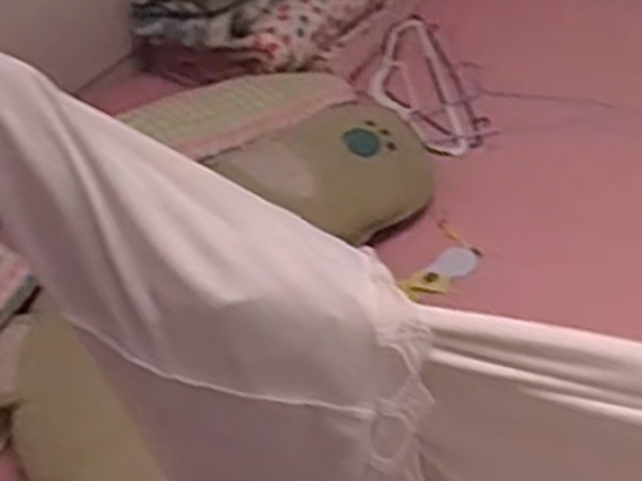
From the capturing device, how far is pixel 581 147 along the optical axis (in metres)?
1.602

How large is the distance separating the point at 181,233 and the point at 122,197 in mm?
30

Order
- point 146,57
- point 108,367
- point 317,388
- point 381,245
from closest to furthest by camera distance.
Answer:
point 317,388 → point 108,367 → point 381,245 → point 146,57

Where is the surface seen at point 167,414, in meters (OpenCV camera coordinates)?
(-0.080, 0.093, 0.524)

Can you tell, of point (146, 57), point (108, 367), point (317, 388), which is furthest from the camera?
point (146, 57)

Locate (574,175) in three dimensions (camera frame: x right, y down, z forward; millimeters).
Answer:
(422, -108, 1595)

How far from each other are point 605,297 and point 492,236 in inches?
9.31

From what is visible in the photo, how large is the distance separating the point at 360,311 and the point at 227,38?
1.291 metres

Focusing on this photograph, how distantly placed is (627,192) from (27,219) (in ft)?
4.338

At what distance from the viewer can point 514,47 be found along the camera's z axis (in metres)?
1.732

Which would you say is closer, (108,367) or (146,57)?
(108,367)

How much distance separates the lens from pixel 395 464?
0.459 metres

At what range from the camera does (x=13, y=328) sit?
1.240 meters

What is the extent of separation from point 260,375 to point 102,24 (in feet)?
5.238

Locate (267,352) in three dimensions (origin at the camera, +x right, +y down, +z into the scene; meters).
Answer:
(-0.024, 0.052, 0.452)

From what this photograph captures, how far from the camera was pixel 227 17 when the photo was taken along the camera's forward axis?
1654 mm

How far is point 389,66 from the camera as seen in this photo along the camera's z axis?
1.766m

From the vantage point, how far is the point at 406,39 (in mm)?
1822

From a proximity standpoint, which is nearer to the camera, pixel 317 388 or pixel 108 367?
pixel 317 388

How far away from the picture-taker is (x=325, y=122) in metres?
1.490

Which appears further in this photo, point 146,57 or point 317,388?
point 146,57

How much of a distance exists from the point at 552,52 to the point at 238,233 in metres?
1.368

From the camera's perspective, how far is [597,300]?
1.631 m
